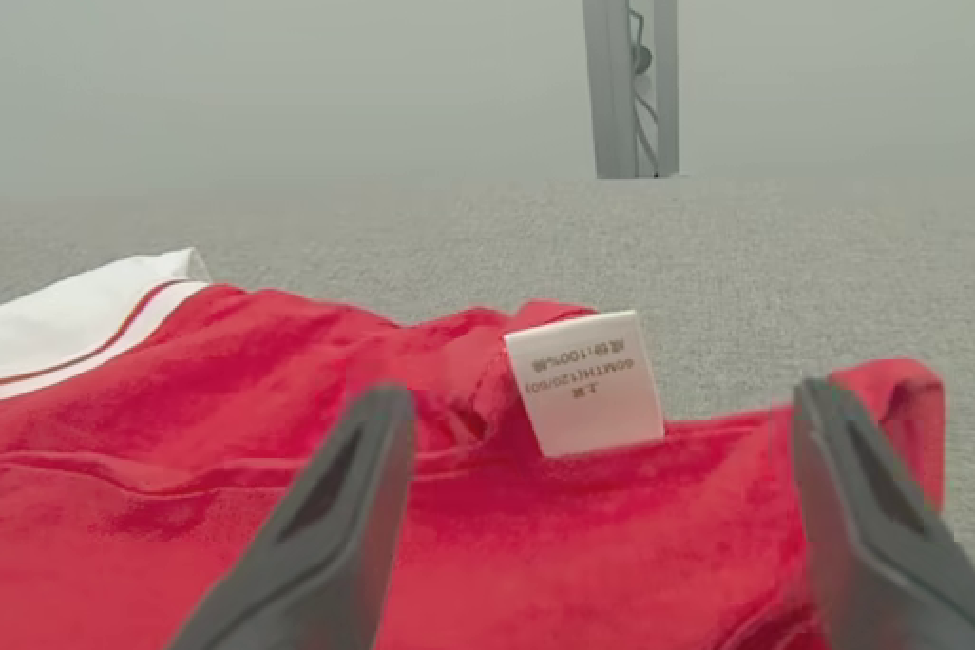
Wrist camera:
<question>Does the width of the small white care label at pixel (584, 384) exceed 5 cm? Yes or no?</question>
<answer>no</answer>
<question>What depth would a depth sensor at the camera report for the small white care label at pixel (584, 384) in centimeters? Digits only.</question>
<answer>17.5</answer>
